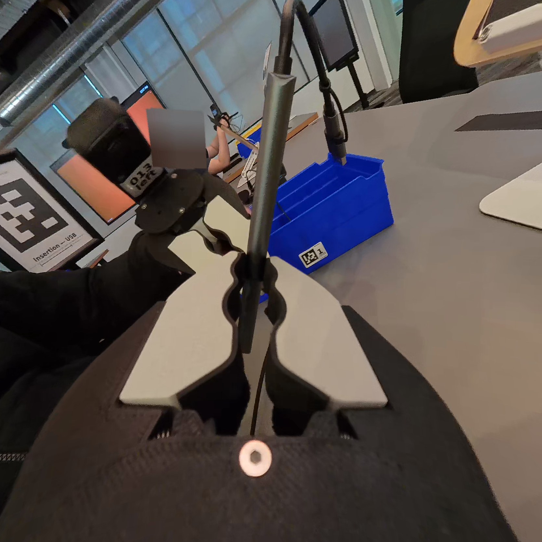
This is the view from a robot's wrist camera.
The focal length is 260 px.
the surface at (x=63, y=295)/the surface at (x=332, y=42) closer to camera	the surface at (x=63, y=295)
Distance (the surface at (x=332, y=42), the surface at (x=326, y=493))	2.03 meters
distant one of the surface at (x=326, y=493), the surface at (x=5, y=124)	the surface at (x=5, y=124)
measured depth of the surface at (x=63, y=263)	0.69 meters
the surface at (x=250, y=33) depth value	4.19 meters
